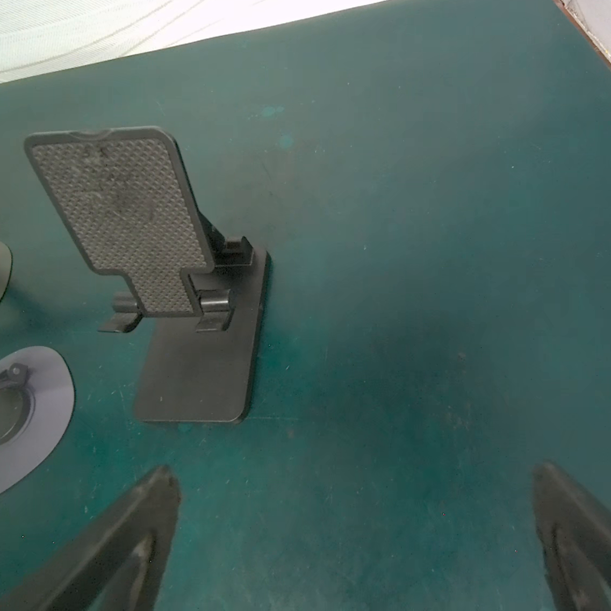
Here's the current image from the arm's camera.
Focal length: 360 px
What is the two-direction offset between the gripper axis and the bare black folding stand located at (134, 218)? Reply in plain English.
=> To point right at the bare black folding stand located at (134, 218), I need to shift 10.1 cm left and 3.4 cm up.
